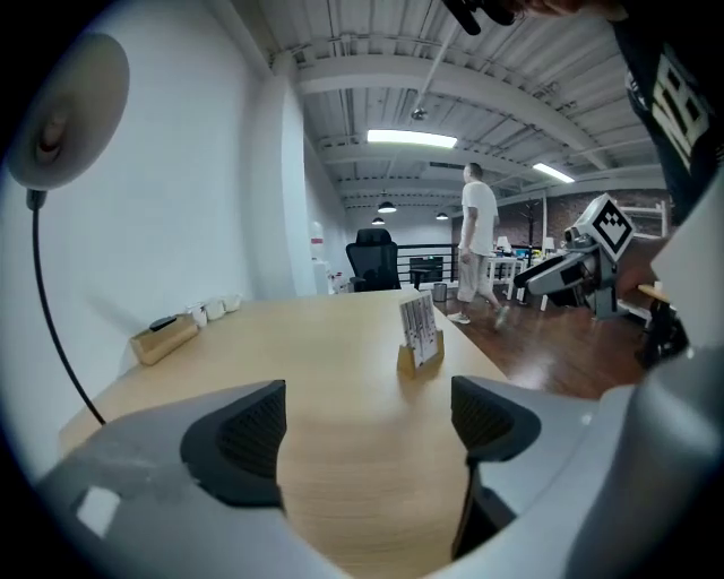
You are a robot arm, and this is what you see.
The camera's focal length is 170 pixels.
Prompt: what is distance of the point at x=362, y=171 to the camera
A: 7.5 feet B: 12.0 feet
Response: B

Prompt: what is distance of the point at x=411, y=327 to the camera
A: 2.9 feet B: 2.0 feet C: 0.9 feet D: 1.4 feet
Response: C

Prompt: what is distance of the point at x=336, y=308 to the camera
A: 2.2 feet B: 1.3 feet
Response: A

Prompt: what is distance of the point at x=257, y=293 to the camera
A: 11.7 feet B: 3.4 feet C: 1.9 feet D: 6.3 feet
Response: B

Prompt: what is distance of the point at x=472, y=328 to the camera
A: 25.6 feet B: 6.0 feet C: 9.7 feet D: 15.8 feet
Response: B

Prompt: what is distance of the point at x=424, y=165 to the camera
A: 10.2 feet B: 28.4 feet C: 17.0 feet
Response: A

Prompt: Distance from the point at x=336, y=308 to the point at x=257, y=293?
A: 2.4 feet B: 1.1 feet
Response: A

